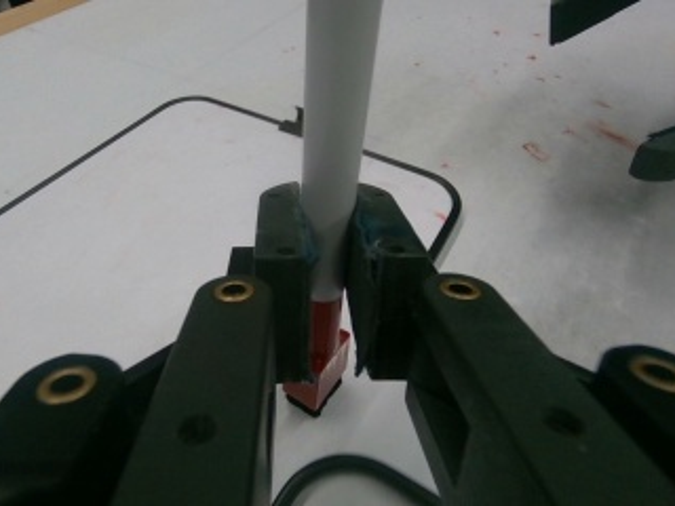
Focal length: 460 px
distance camera the marker at (336, 108)
(A) 7.0 inches
(B) 3.2 inches

(B) 3.2 inches

distance camera pixel (568, 452)
(A) 0.9 inches
(B) 0.2 inches
(C) 1.9 inches
(D) 0.5 inches

(C) 1.9 inches

distance camera pixel (79, 310)
(A) 24.3 inches
(B) 2.8 inches
(C) 5.8 inches
(D) 11.8 inches

(C) 5.8 inches

